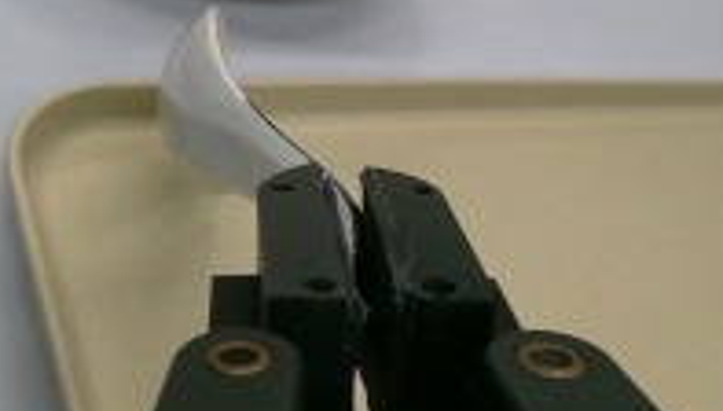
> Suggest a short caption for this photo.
Gripper holding a white spoon over a tray
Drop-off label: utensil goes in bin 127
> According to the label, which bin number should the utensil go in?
Bin 127
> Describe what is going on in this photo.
A black two-fingered gripper is holding a white, curved, spoon-like utensil. Below it is a beige tray with a raised rim and rounded corner, resting on a pale surface. Part of a dark object shows at the top edge.
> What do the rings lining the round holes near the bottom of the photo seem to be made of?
Brass-coloured metal
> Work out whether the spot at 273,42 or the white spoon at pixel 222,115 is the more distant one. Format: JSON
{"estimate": "spot at 273,42"}
